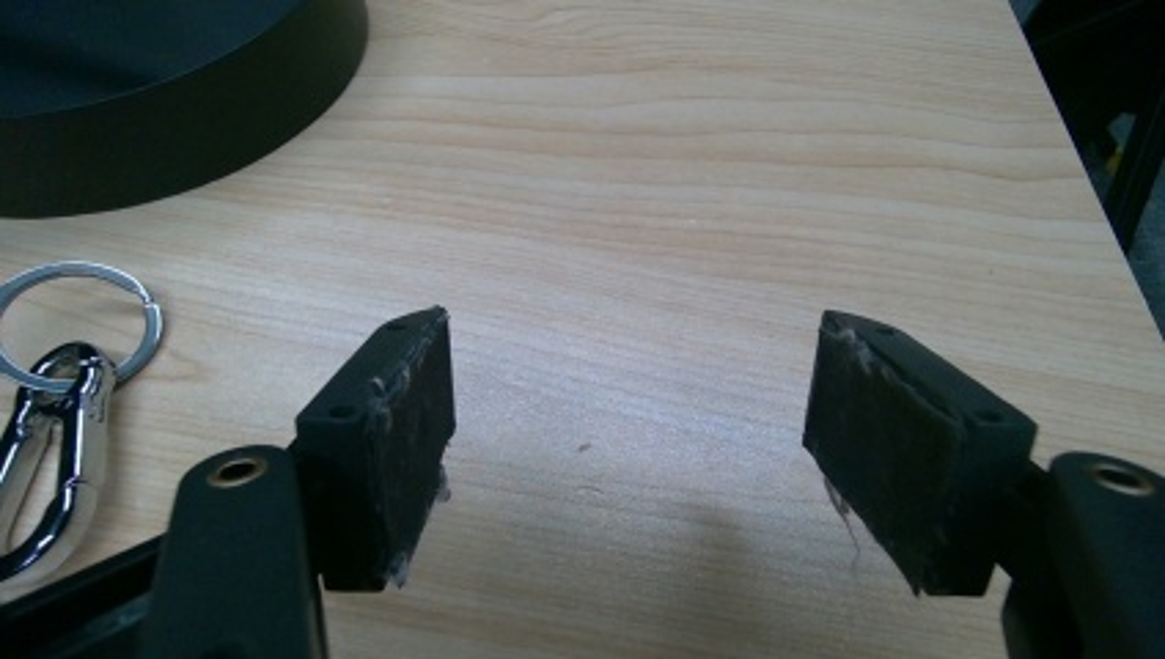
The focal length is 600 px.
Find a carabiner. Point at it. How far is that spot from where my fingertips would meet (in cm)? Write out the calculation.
Where the fingertips would meet: at (628, 375), depth ≈ 11.2 cm
Carabiner: at (67, 415), depth ≈ 11.6 cm
Forward = object depth − fingertip depth = 11.6 − 11.2 = 0.4 cm
Right of the fingertips ≈ -10.9 cm
Down from the fingertips ≈ 0.8 cm
Total distance = √(forward² + right² + down²) = √(0.4² + (-10.9)² + 0.8²) = 10.9 cm
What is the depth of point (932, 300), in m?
0.151
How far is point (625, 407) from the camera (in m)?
0.132
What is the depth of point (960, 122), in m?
0.190
